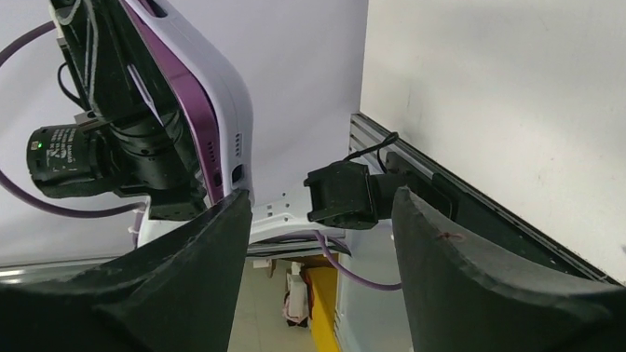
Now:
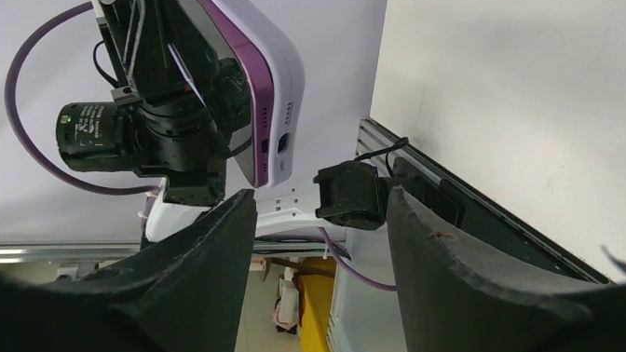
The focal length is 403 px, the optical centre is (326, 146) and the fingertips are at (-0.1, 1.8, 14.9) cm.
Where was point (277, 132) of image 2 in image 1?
[228, 165]
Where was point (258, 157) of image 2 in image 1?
[212, 191]
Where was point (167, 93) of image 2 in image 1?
[133, 115]
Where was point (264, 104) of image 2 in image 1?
[208, 138]
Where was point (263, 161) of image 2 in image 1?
[218, 194]
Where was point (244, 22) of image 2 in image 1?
[182, 49]
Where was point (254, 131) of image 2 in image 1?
[203, 166]
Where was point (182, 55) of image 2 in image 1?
[141, 76]
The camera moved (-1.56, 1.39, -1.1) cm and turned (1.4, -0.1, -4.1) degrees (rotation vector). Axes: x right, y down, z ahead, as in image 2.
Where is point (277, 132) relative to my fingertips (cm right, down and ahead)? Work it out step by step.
Same point in image 1: (228, 165)
Lens distortion: small
Corrected for the turn = (228, 165) rotated by (-1.4, 0.1, 4.1) degrees = (227, 168)
Parallax in x = 227 - 277 = -50 px
Pixels from centre = 227 - 326 = -99 px
Depth = (focal length * move right - pixels from centre * move ahead) / parallax = (403 * (-1.56) - (-99) * (-1.1)) / (-50) = (-628.68 - 108.9) / (-50) = -737.58 / (-50) = 14.8 cm
Right of the camera = (x - centre x) * depth / focal length = (277 - 326) * 14.8 / 403 = -1.8 cm
Down from the camera = (y - centre y) * depth / focal length = (132 - 146) * 14.8 / 403 = -0.5 cm
From the fingertips = (right, down, depth) - fingertips = (-1.8, -0.5, 14.8) - (-0.1, 1.8, 14.9) = (-1.7, -2.3, -0.1) cm
Would the fingertips close on that exact spot? no
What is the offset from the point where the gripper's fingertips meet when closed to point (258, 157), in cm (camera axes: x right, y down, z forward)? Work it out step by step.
Same point in image 1: (212, 191)
Lens distortion: small
Corrected for the turn = (212, 191) rotated by (-1.4, 0.1, 4.1) degrees = (209, 193)
Parallax in x = 209 - 258 = -49 px
Pixels from centre = 209 - 326 = -117 px
Depth = (focal length * move right - pixels from centre * move ahead) / parallax = (403 * (-1.56) - (-117) * (-1.1)) / (-49) = (-628.68 - 128.7) / (-49) = -757.38 / (-49) = 15.5 cm
Right of the camera = (x - centre x) * depth / focal length = (258 - 326) * 15.5 / 403 = -2.6 cm
Down from the camera = (y - centre y) * depth / focal length = (157 - 146) * 15.5 / 403 = 0.4 cm
From the fingertips = (right, down, depth) - fingertips = (-2.6, 0.4, 15.5) - (-0.1, 1.8, 14.9) = (-2.5, -1.4, 0.6) cm
Would the fingertips close on that exact spot? maybe
